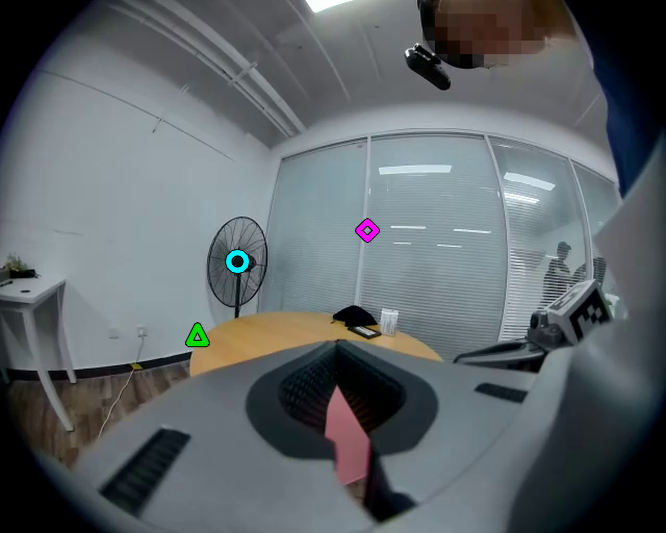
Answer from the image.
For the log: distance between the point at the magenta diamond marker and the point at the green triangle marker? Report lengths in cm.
172.4 centimetres
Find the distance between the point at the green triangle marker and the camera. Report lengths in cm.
109.3 centimetres
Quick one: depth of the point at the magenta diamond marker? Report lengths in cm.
113.3 centimetres
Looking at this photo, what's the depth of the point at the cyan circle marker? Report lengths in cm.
114.1 centimetres
